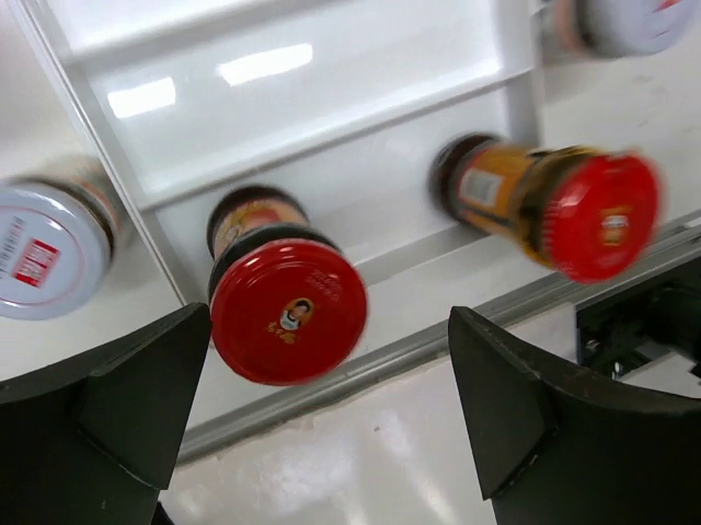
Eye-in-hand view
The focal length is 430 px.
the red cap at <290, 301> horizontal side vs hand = Left
